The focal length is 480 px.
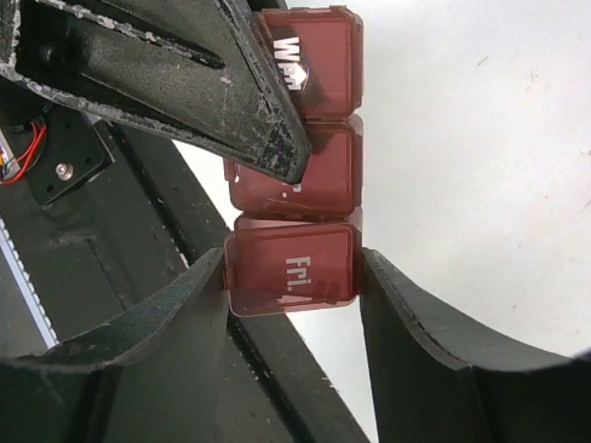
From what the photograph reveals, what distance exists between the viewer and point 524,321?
0.32 meters

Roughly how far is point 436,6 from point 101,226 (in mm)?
328

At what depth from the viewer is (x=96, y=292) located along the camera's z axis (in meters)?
0.38

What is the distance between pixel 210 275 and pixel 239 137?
0.04 metres

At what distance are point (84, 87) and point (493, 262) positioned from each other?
0.968 ft

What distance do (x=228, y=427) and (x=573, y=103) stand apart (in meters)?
0.35

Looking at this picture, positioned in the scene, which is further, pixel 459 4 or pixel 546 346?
pixel 459 4

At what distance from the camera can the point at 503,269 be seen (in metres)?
0.33

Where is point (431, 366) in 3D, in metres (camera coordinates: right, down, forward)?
(0.019, 0.021, 0.068)

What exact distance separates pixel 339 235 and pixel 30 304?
34.3cm

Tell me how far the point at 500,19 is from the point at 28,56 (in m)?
0.36

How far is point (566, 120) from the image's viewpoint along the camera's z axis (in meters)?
0.34

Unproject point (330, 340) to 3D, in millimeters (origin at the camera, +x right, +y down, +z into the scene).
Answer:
(25, 85, 343)

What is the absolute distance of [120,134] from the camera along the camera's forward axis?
0.41 metres

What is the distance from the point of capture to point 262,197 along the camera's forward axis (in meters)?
0.14

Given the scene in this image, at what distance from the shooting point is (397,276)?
0.380ft

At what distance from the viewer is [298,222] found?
13.9 centimetres

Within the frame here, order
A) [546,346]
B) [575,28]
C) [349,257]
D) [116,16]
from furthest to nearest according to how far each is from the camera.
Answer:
[575,28] > [546,346] > [349,257] > [116,16]

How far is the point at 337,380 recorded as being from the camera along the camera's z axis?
1.106ft

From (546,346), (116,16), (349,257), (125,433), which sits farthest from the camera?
(546,346)

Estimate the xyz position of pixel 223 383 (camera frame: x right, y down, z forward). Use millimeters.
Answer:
(-52, 117, 348)

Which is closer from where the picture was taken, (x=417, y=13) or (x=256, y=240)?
(x=256, y=240)

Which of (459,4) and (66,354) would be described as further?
(459,4)
